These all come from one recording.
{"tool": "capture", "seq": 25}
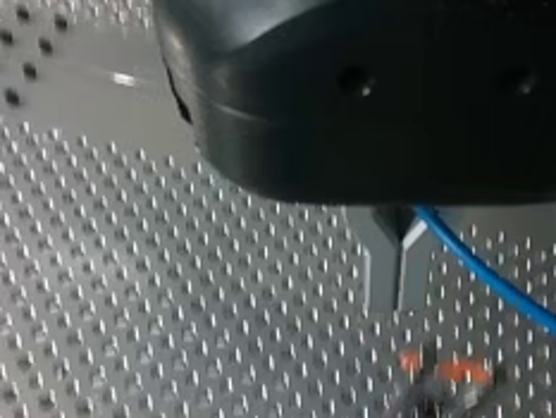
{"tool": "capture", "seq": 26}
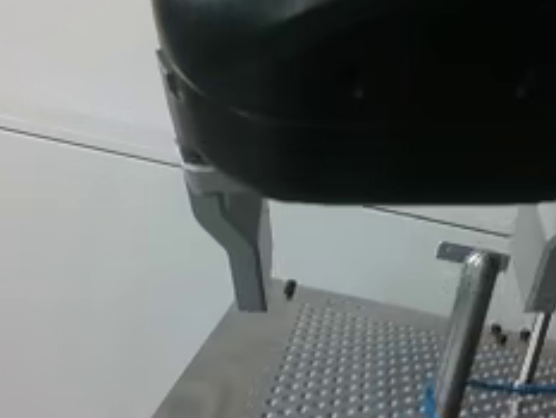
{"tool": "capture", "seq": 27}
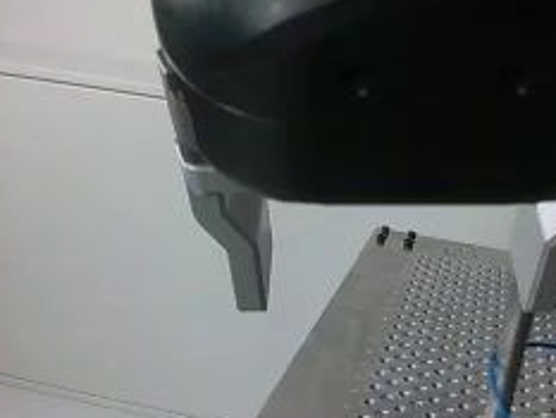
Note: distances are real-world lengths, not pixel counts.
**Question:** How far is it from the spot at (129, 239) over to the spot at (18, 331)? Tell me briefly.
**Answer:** I get 14.4 inches.

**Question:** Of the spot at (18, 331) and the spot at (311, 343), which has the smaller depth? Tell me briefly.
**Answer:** Should be the spot at (311, 343).

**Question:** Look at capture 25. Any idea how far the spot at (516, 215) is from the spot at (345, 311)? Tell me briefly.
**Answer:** Roughly 6.3 inches.

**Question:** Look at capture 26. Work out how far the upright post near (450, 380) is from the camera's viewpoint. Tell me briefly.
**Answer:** Estimated at 9.4 inches.

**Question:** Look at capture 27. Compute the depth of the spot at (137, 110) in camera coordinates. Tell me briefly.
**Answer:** About 53.5 inches.

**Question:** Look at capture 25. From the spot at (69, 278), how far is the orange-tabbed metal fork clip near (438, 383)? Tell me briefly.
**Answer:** Around 9.1 inches.

